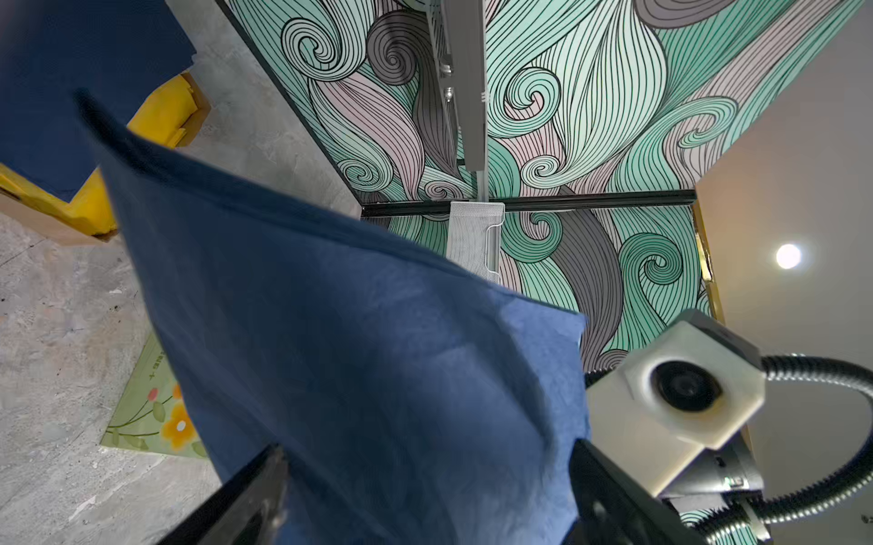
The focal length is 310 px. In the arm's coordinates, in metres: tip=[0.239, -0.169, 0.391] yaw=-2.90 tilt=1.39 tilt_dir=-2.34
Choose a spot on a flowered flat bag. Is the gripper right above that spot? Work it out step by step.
Flowered flat bag: at (151, 410)
Going straight down, the gripper lands: left of the image
Error right in the image ≈ 0.173 m
Error up in the image ≈ -0.058 m
Image right, in the arm's axes = (cos(yaw), sin(yaw)) = (cos(-2.90), sin(-2.90)) = (-0.971, -0.239)
Image up, in the arm's axes = (-sin(yaw), cos(yaw)) = (0.239, -0.971)
Move = error right · image right + error up · image up = 0.173 · (-0.971, -0.239) + (-0.058) · (0.239, -0.971) = (-0.182, 0.015) m
Goal = tip + move = (0.239, -0.169) + (-0.182, 0.015) = (0.057, -0.154) m
Length of the move = √((-0.182)² + 0.015²) = 0.183 m
Lined up (within 0.02 m)? 0.183 ≥ 0.02, so no
